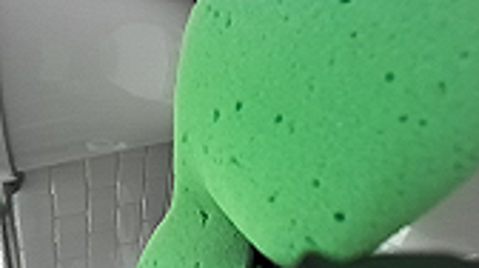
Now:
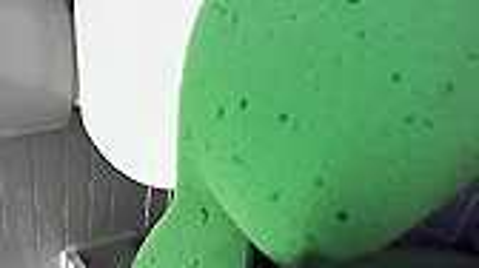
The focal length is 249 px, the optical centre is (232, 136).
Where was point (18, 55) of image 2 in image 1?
[152, 71]
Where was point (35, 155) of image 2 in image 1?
[148, 161]
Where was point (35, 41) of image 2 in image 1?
[167, 56]
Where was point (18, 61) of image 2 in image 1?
[151, 76]
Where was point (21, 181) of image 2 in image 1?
[134, 185]
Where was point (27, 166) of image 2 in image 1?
[140, 172]
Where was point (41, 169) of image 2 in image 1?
[151, 175]
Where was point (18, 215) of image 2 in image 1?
[129, 215]
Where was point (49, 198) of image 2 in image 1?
[155, 201]
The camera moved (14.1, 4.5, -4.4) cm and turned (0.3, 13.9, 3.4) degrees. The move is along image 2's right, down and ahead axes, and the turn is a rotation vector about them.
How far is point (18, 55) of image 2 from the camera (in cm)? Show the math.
Same point in image 1: (152, 71)
Lens distortion: small
Without the rotation = (152, 71) rotated by (-0.3, -13.9, -3.4) degrees = (74, 72)
Shift in x = 74 - 18 = 56 px
Pixels from centre = 74 - 232 = -158 px
Depth = (focal length × move right - pixels from centre × move ahead) / shift = (249 × 14.1 - (-158) × (-4.4)) / 56 = (3510.9 - 695.2) / 56 = 2815.7 / 56 = 50.3 cm
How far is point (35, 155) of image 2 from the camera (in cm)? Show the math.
Same point in image 1: (148, 161)
Lens distortion: small
Without the rotation = (148, 161) rotated by (-0.3, -13.9, -3.4) degrees = (75, 173)
Shift in x = 75 - 35 = 40 px
Pixels from centre = 75 - 232 = -157 px
Depth = (focal length × move right - pixels from centre × move ahead) / shift = (249 × 14.1 - (-157) × (-4.4)) / 40 = (3510.9 - 690.8) / 40 = 2820.1 / 40 = 70.5 cm
